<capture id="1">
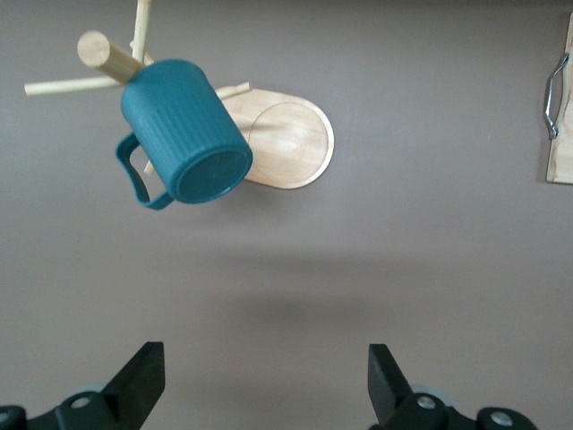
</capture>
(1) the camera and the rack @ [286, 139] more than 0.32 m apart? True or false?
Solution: True
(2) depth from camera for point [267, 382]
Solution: 0.56 m
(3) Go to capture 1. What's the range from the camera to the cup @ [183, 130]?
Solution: 0.26 m
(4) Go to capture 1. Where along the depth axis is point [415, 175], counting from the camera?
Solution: 0.51 m
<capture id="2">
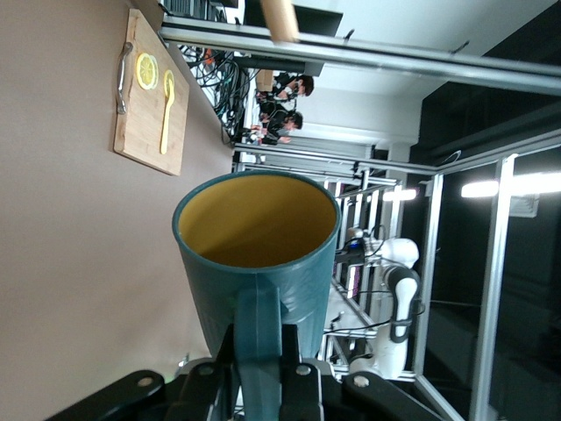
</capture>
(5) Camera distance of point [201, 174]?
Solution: 1.19 m
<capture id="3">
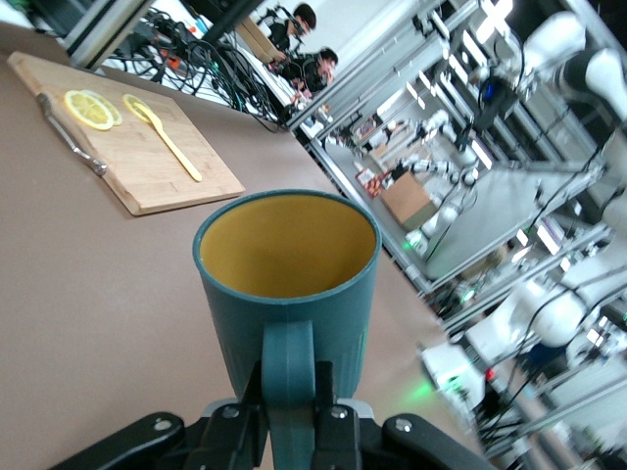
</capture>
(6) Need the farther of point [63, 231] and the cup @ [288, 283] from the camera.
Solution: Point [63, 231]
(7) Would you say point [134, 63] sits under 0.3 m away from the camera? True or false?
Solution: False
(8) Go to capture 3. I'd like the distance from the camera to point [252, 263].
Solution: 0.20 m
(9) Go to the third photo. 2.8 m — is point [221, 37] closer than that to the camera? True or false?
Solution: True
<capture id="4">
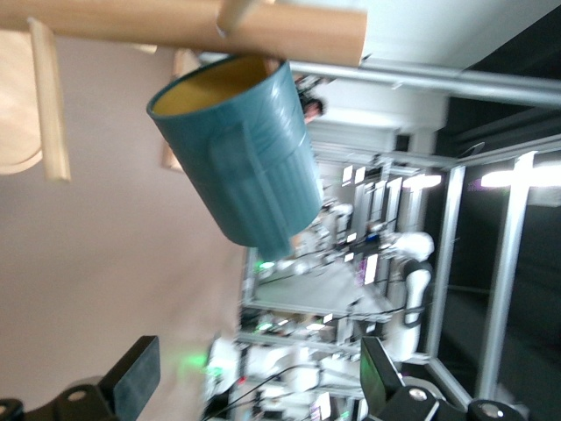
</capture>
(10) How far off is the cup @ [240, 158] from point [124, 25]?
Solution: 0.08 m
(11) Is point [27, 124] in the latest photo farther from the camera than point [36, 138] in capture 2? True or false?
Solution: False
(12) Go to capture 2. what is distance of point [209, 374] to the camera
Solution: 0.11 m
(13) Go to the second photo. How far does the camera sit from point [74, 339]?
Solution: 0.50 m
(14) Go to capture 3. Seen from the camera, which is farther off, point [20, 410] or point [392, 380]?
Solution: Point [392, 380]
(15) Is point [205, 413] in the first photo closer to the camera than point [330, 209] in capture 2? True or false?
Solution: False
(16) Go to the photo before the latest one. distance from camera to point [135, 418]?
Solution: 0.30 m
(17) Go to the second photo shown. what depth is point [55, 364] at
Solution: 0.46 m
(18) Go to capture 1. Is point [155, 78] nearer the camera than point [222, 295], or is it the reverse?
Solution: Point [155, 78]
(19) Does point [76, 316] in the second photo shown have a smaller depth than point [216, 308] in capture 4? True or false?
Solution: True
